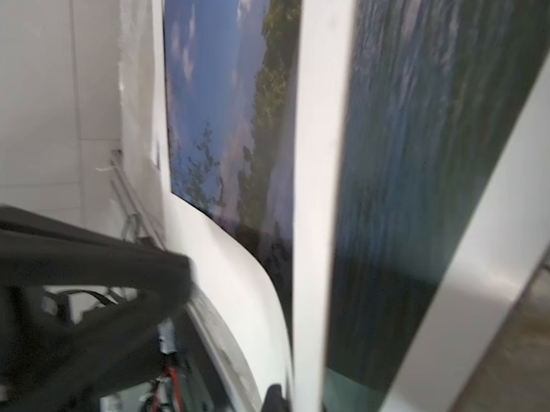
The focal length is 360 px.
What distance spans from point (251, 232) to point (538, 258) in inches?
5.15

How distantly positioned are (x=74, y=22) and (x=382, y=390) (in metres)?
0.524

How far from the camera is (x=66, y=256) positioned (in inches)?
5.33

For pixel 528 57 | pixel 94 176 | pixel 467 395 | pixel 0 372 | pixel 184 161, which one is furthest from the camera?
pixel 94 176

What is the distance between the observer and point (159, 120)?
310 mm

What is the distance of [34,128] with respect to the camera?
493 millimetres

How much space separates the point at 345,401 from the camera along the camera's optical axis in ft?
0.440

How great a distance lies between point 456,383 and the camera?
0.094 m

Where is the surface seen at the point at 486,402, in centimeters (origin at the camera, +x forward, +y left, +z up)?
(8.8, -5.3, -4.6)

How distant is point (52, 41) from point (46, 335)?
0.441m

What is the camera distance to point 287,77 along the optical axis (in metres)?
0.146

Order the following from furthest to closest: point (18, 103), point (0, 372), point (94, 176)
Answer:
point (94, 176) → point (18, 103) → point (0, 372)

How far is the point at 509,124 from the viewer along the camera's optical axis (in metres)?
0.076

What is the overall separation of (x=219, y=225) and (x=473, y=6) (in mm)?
169

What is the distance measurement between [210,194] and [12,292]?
113 millimetres

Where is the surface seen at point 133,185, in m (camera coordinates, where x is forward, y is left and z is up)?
(0.438, 0.164, 0.023)

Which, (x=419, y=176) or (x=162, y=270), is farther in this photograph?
(x=162, y=270)

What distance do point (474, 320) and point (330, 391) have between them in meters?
0.074

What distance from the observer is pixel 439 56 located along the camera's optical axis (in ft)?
0.290

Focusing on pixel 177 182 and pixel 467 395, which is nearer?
pixel 467 395

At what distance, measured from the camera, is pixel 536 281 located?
0.075 m

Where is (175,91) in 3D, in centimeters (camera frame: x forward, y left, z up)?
(26.9, 7.2, 7.8)

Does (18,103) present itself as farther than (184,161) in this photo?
Yes
